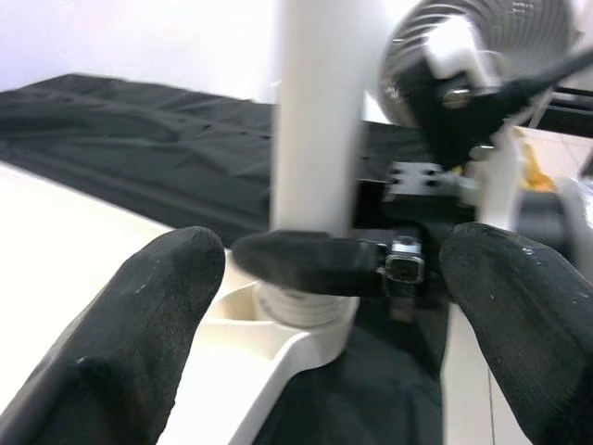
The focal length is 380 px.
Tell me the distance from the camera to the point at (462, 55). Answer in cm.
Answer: 11.6 cm
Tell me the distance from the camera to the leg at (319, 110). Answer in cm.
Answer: 13.9 cm
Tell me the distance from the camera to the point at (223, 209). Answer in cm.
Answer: 31.0 cm
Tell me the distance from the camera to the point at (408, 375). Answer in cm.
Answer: 20.5 cm
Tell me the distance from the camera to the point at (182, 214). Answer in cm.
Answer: 30.0 cm
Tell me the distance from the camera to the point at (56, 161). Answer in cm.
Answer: 35.6 cm
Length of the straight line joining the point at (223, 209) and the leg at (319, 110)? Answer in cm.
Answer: 18.7 cm
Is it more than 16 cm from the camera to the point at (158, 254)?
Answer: nope
